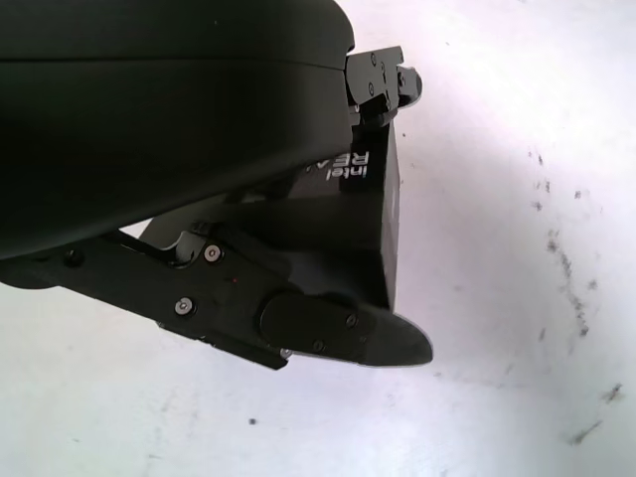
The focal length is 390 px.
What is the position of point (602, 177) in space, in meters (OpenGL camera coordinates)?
(0.182, 0.037, -0.246)

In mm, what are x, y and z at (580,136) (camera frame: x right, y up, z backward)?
(179, 67, -261)

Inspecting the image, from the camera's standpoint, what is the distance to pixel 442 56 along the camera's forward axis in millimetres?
296

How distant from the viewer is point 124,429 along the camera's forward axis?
0.19 m

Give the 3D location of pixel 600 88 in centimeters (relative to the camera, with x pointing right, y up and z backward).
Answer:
(20.8, 10.7, -28.3)

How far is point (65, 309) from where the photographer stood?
21.8 cm

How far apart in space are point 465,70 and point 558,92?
68mm

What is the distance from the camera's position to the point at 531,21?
1.040ft

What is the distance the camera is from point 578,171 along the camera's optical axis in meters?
0.25

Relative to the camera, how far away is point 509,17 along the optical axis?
0.32m

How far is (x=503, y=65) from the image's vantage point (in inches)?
11.53

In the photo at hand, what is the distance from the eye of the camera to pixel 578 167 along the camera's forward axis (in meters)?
0.25

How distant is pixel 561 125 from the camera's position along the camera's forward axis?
0.27 m
